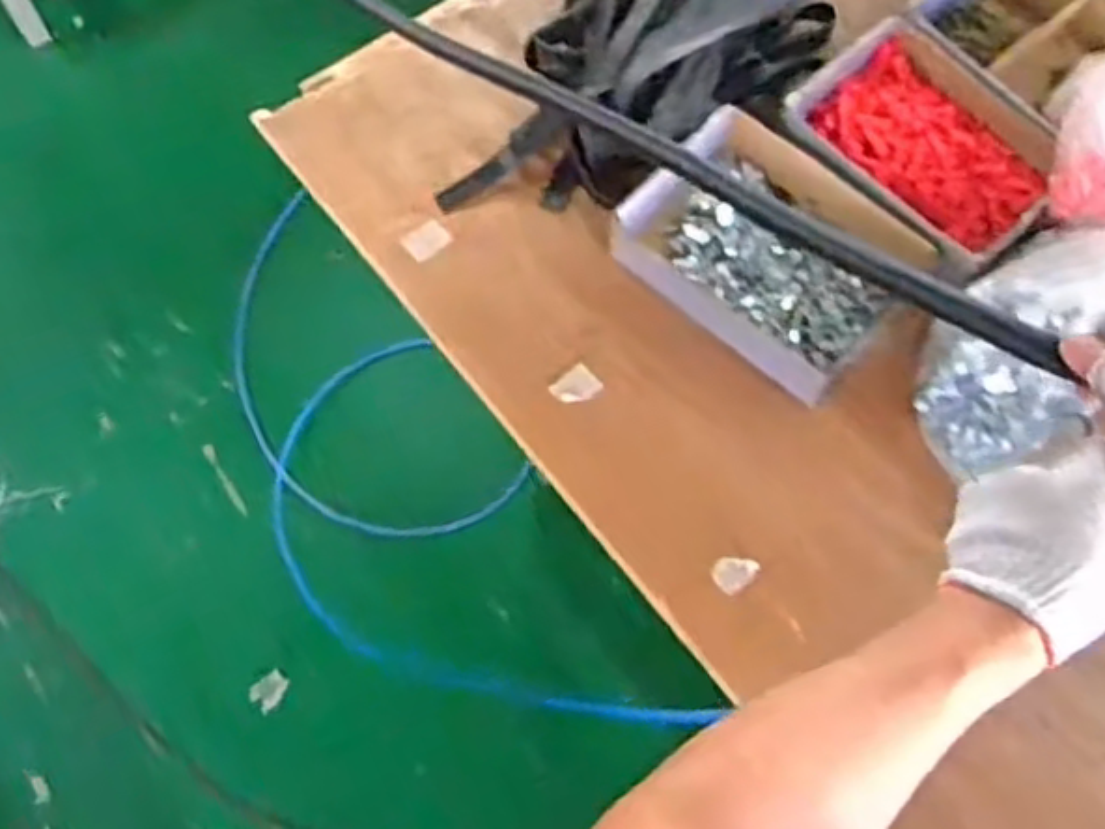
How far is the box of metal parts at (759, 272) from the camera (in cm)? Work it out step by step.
Opposite edges: (653, 173), (872, 341)
Physical span: about 24.5 cm
Span in pixels = sqrt((872 - 653)^2 + (341 - 173)^2) = 276 px
Focal length: about 1120 px
Distance from the camera = focal length * physical span / span in pixels = 1120 * 24.5 / 276 = 99.4 cm
